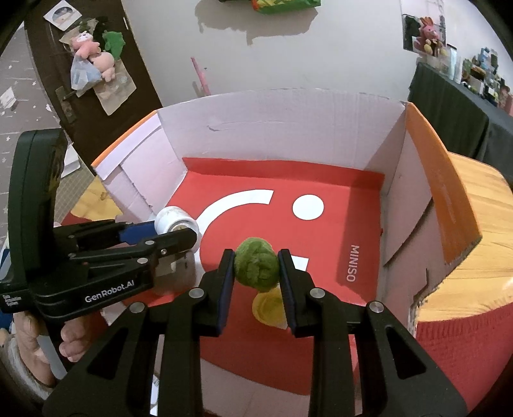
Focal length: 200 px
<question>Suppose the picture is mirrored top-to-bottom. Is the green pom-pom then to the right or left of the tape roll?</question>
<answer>right</answer>
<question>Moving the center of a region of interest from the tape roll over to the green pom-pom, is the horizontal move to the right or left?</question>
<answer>right</answer>
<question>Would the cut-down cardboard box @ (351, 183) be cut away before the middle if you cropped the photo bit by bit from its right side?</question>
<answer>yes</answer>
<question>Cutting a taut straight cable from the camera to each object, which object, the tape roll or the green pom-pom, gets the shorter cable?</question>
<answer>the green pom-pom</answer>
